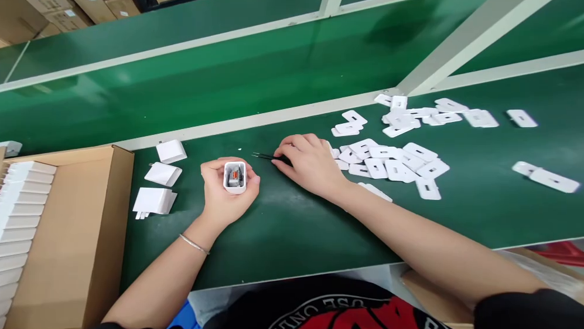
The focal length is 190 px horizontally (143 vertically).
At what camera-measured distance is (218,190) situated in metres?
0.240

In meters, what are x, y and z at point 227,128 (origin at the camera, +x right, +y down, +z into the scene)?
(-0.140, -0.104, 0.386)

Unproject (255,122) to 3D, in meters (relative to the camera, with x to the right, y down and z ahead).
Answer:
(-0.079, -0.122, 0.399)

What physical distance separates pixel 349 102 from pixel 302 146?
0.691ft

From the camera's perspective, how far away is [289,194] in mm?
353

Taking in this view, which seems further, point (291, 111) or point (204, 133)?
point (291, 111)

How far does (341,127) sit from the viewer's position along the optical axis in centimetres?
41.7

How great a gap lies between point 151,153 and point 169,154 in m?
0.052

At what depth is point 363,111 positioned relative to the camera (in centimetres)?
44.4

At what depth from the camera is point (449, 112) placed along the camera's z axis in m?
0.461

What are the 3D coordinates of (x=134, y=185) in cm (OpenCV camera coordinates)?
(-32.0, 6.1, 31.5)

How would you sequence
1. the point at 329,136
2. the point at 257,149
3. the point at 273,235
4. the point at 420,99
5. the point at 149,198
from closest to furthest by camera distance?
the point at 149,198
the point at 273,235
the point at 257,149
the point at 329,136
the point at 420,99

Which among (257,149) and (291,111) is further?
(291,111)

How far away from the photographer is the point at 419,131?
0.437 metres

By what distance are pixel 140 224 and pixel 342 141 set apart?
1.438ft

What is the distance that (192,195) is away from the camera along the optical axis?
1.105 feet

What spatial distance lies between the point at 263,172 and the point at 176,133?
0.232 m

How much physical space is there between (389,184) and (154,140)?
1.552ft

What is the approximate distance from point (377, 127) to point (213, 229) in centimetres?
39.4

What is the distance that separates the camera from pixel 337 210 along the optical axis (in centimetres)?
35.3

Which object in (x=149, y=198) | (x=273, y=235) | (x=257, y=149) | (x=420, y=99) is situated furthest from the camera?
(x=420, y=99)

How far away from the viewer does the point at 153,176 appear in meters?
0.301

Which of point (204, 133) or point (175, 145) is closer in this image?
point (175, 145)
